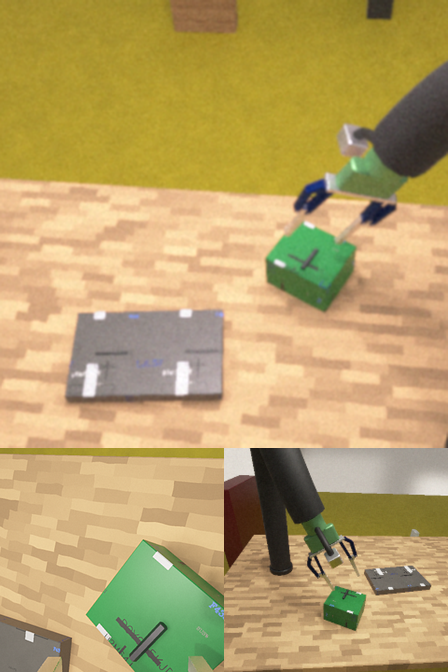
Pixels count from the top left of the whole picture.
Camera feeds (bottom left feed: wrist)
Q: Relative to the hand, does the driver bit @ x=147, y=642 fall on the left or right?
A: right
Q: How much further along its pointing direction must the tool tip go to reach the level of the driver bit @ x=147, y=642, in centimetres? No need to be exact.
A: 4 cm
